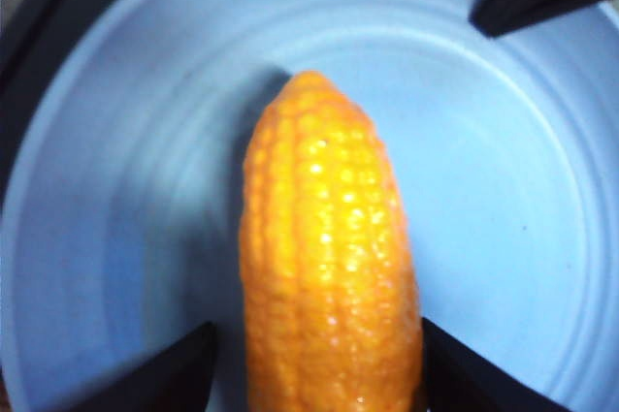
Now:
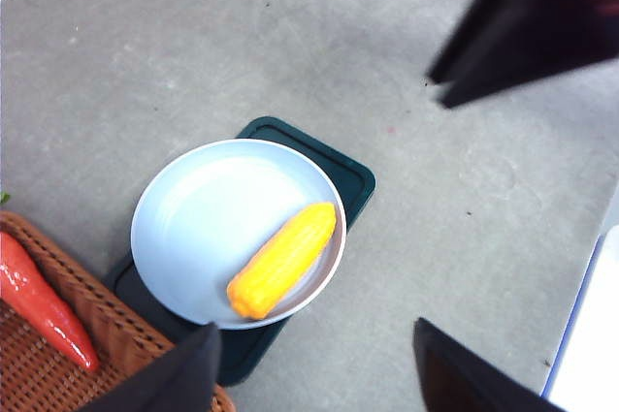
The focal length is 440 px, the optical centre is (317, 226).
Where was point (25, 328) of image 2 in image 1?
out of view
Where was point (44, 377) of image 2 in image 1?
out of view
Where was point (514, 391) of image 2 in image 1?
on the gripper
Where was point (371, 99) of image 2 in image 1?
out of view
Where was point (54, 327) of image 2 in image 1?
out of view
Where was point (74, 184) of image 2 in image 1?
out of view
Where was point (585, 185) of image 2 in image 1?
out of view
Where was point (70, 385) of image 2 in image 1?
out of view
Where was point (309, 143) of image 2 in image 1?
out of view
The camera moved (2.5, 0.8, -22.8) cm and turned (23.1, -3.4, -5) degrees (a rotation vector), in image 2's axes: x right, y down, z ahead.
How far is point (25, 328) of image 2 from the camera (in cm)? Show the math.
In image 1: out of view, so can't triangulate
Depth by eye ≈ 38.4 cm
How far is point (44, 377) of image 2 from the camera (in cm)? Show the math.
In image 1: out of view, so can't triangulate
Depth by eye ≈ 36.7 cm
